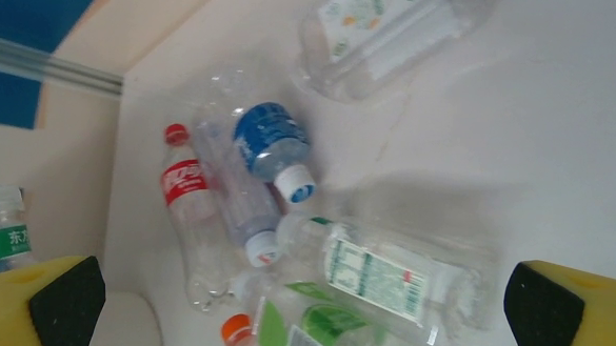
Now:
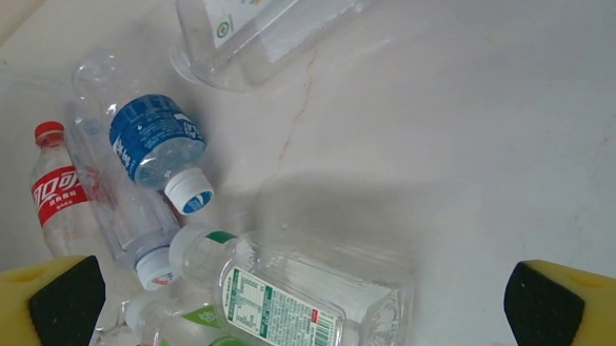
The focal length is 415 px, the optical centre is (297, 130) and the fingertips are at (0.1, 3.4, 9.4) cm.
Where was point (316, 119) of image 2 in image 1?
[411, 128]
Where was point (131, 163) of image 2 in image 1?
[251, 155]
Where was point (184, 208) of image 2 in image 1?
[291, 197]
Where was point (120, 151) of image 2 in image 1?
[243, 146]
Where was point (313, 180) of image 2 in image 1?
[405, 179]
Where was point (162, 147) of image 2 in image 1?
[277, 145]
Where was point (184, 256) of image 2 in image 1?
[290, 235]
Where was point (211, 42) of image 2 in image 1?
[328, 59]
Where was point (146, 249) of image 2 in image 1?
[255, 230]
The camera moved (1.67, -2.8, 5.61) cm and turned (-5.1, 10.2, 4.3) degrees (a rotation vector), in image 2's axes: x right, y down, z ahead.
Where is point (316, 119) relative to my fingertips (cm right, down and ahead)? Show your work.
Match in image 1: (411, 128)
Lens distortion: small
Corrected for the turn = (411, 128) rotated by (5.1, -10.2, -4.3) degrees = (333, 86)
Disparity in y = 86 - 119 = -33 px
Pixels from centre = 86 - 130 = -44 px
Depth = (focal length * move down - pixels from centre * move ahead) / disparity = (415 * (-2.8) - (-44) * 5.61) / (-33) = (-1162 - (-246.84)) / (-33) = -915.16 / (-33) = 27.7 cm
Right of the camera = (x - centre x) * depth / focal length = (316 - 297) * 27.7 / 415 = 1.3 cm
Down from the camera = (y - centre y) * depth / focal length = (119 - 130) * 27.7 / 415 = -0.7 cm
From the fingertips = (right, down, depth) - fingertips = (1.3, -0.7, 27.7) - (0.1, 3.4, 9.4) = (1.2, -4.1, 18.3) cm
Would closing now pinch that exact spot? no
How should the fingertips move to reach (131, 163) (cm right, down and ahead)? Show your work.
Match in image 1: (251, 155)
Lens distortion: small
Corrected for the turn = (251, 155) rotated by (5.1, -10.2, -4.3) degrees = (175, 125)
Disparity in x = 175 - 131 = 44 px
Pixels from centre = 175 - 297 = -122 px
Depth = (focal length * move right - pixels from centre * move ahead) / disparity = (415 * 1.67 - (-122) * 5.61) / 44 = (693.05 - (-684.42)) / 44 = 1377.47 / 44 = 31.3 cm
Right of the camera = (x - centre x) * depth / focal length = (131 - 297) * 31.3 / 415 = -12.5 cm
Down from the camera = (y - centre y) * depth / focal length = (163 - 130) * 31.3 / 415 = 2.5 cm
From the fingertips = (right, down, depth) - fingertips = (-12.5, 2.5, 31.3) - (0.1, 3.4, 9.4) = (-12.6, -0.9, 21.9) cm
Would closing now pinch that exact spot? no
